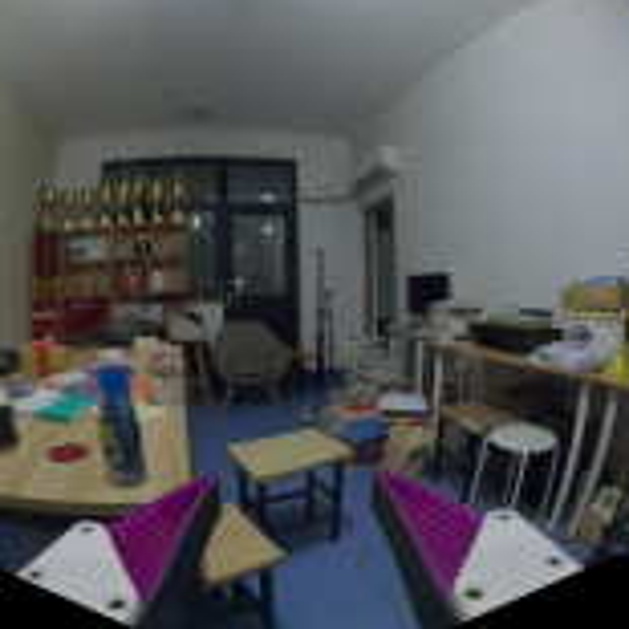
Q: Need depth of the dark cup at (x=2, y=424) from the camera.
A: 463 millimeters
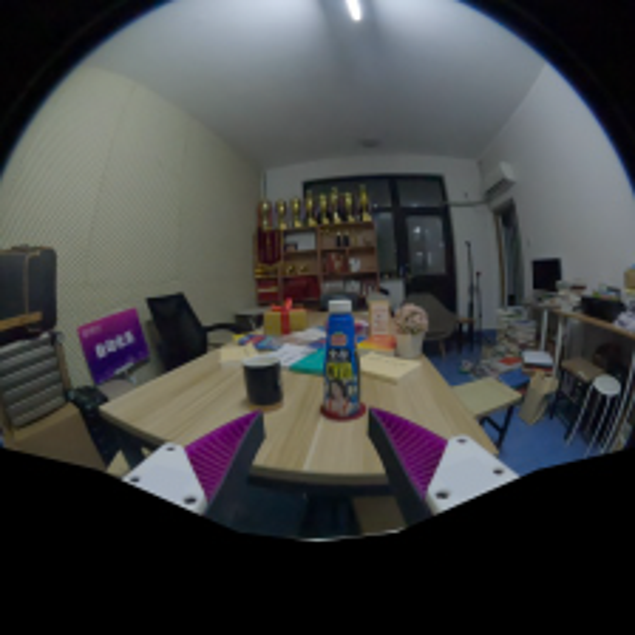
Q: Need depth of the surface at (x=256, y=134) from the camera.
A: 2404 millimeters
